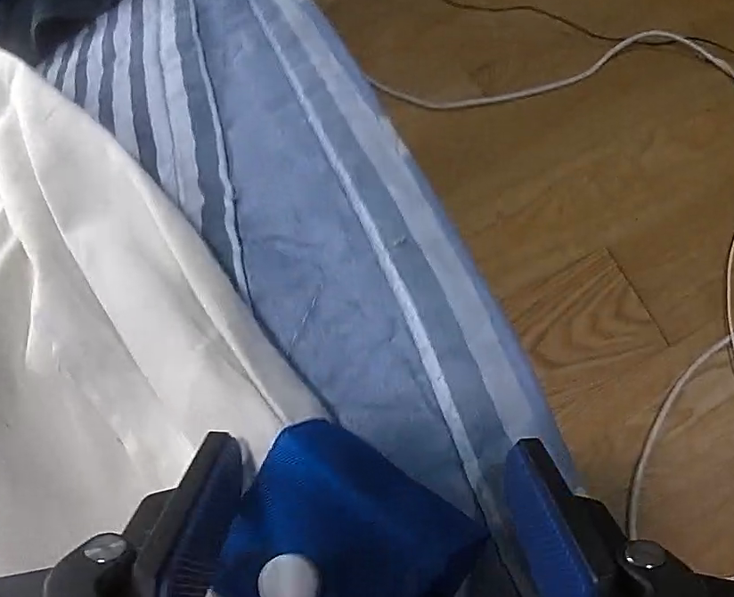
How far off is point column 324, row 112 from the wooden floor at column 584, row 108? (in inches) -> 20.7 inches
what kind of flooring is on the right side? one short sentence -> It's a brown wood-look floor.
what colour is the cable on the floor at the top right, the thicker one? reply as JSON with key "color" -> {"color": "white"}
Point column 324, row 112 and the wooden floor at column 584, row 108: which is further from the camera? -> the wooden floor at column 584, row 108
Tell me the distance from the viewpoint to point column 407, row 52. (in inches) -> 29.2 inches
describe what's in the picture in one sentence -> A gripper with two open jaws is over a blue piece of fabric with a white round spot, next to white cloth and striped blue bedding, with cables on the floor to the right.
